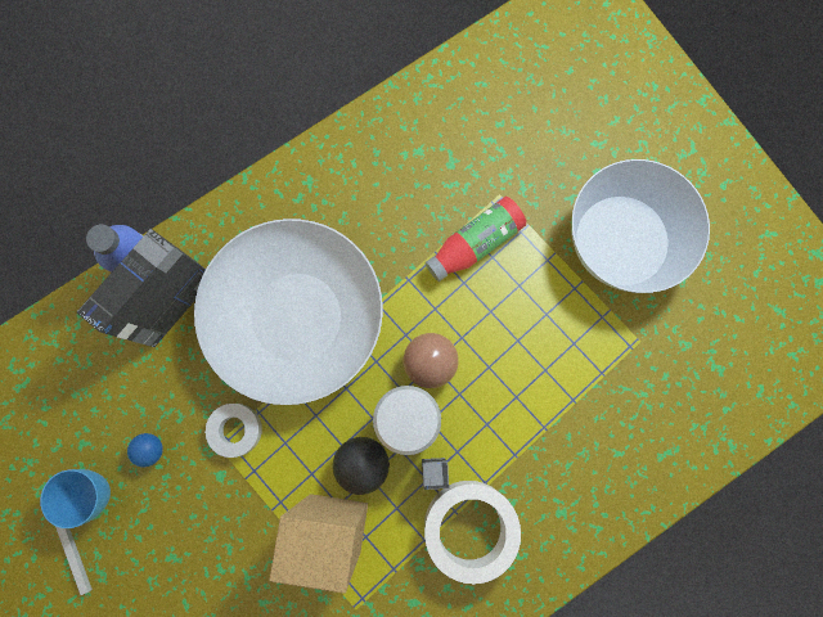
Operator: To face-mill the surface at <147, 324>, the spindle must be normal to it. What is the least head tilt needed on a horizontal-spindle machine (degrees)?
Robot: 0°
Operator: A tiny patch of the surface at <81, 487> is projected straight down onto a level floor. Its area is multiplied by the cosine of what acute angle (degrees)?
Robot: 1°
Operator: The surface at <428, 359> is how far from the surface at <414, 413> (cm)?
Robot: 8 cm
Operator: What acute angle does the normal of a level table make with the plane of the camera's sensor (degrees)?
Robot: 81°
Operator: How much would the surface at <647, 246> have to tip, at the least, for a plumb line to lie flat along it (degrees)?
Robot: 90°
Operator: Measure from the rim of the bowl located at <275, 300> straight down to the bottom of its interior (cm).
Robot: 6 cm
